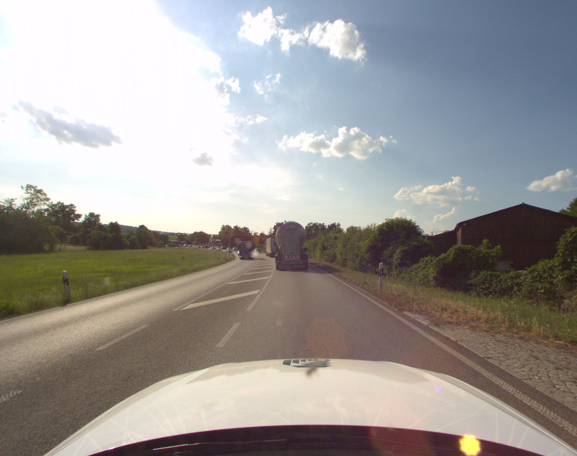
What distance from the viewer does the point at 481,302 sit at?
7.54m

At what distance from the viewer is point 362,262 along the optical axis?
1904 cm

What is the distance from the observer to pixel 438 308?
6570 mm

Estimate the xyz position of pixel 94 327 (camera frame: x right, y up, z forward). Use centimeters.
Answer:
(-409, -209, 624)

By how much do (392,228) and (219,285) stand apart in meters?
10.5

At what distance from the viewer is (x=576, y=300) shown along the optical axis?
686 centimetres

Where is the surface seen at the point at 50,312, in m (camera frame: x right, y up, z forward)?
(-6.46, -2.29, 8.14)

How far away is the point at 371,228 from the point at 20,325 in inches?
670

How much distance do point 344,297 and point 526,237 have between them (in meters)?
33.7

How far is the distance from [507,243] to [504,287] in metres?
29.9

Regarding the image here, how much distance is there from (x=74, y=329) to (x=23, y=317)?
9.16 ft

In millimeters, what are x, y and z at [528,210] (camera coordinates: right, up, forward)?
(27237, 1921, 31710)

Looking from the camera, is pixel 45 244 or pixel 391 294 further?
pixel 45 244

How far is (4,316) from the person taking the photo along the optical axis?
7.67 metres

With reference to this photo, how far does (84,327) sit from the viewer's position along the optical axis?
616cm

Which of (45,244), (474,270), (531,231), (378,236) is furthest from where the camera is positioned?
(45,244)

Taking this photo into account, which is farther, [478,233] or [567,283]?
[478,233]

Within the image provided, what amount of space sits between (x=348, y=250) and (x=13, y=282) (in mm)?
21154

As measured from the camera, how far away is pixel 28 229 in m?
56.8

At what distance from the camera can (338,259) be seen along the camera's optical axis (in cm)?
2833

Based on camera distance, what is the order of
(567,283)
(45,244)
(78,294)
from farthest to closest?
(45,244) > (78,294) > (567,283)

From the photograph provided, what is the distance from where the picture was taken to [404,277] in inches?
559

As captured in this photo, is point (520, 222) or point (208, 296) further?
point (520, 222)
